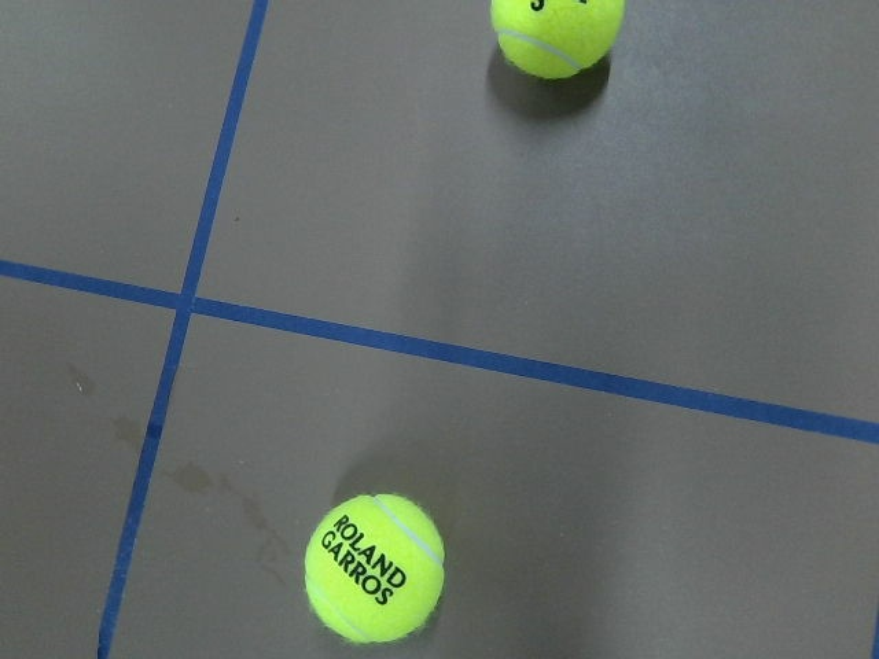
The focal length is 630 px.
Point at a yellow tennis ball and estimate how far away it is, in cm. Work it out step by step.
Position in the image: (374, 555)
Edges: (305, 569), (442, 569)
Size in pixels = 442 − 305 = 137 px
Physical size ≈ 6.5 cm
Depth = focal length × physical size ÷ size in pixels = 630 × 6.5 ÷ 137 = 29.9 cm
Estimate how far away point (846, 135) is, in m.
0.333
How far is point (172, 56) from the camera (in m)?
0.416
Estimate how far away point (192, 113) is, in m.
0.408
